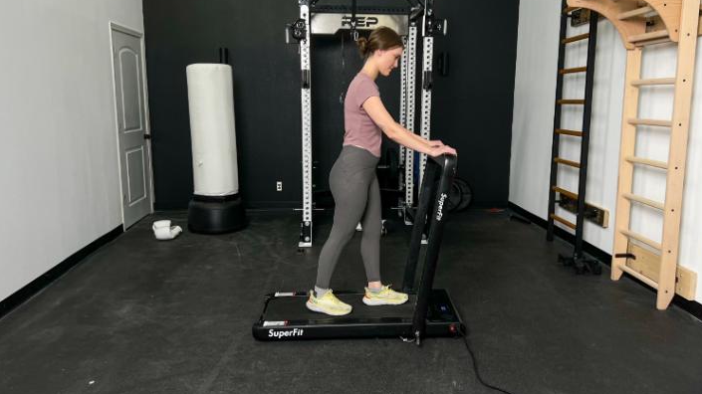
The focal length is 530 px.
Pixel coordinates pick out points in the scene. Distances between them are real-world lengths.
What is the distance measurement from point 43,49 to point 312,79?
270 centimetres

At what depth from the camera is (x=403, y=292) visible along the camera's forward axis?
2927mm

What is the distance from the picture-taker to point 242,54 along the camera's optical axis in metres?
5.53

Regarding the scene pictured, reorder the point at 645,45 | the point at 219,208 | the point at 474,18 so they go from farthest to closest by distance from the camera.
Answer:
the point at 474,18
the point at 219,208
the point at 645,45

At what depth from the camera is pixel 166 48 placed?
5.49 meters

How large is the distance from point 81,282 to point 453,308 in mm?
2449

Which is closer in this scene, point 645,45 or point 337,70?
point 645,45

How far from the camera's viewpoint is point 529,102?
532 cm

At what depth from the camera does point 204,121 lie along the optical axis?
15.5 ft

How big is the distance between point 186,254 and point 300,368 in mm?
2121

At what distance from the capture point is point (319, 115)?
569 centimetres

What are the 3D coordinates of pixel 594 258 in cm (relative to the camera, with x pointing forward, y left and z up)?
(398, -185, -47)

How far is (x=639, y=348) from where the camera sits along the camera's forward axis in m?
2.53

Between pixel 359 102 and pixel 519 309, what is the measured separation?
1539mm

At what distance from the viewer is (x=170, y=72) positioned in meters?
5.53

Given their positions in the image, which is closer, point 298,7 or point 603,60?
point 603,60

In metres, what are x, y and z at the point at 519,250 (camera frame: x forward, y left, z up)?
(4.23, -1.36, -0.43)

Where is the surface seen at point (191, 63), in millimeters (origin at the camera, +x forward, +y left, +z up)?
(5533, 1662, 1398)

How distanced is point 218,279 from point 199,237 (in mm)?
1184

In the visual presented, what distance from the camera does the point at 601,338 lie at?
8.65 feet

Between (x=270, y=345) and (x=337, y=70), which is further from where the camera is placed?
(x=337, y=70)

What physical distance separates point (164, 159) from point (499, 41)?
380cm

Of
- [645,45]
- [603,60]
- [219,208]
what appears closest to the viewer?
[645,45]
